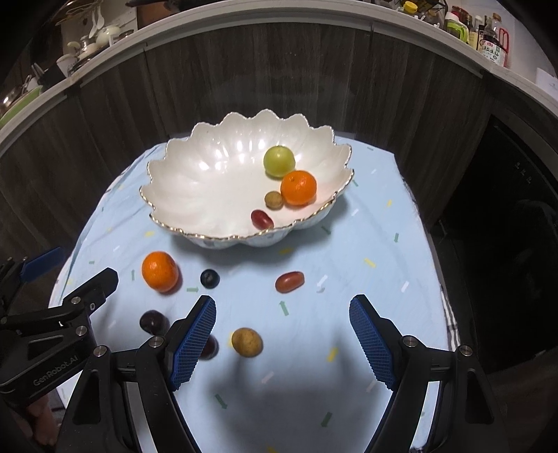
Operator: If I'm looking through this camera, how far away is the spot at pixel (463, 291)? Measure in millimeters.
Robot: 494
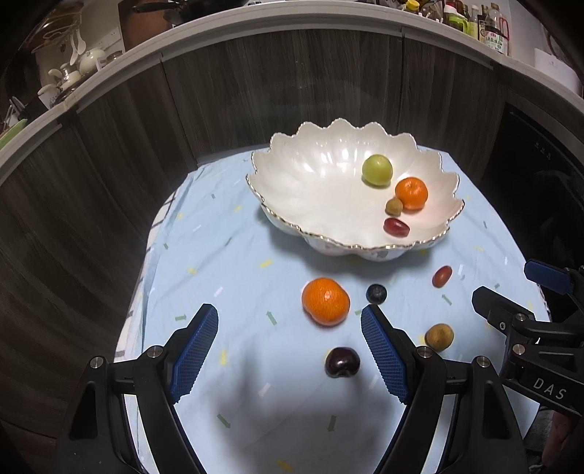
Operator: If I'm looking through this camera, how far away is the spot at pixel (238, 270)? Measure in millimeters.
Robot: 253
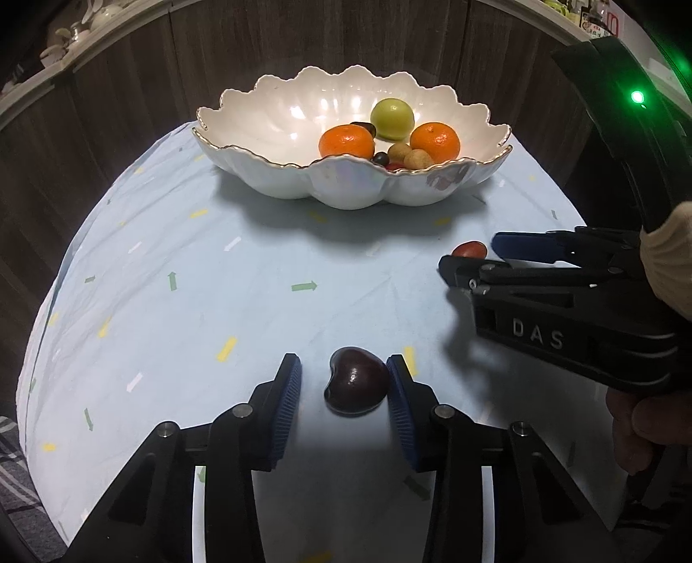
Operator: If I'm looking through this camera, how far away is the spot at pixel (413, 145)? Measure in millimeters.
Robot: 205
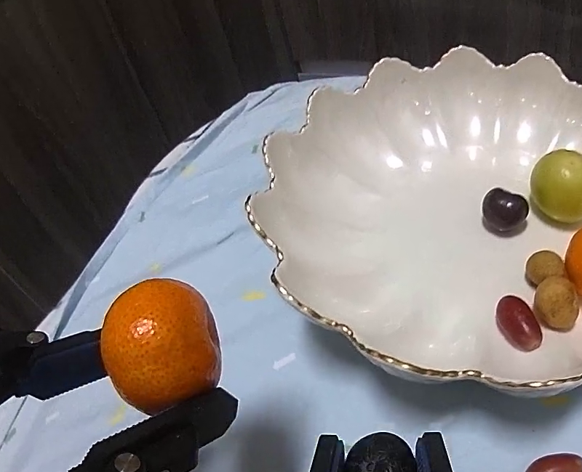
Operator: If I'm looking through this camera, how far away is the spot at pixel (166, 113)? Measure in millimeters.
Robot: 918
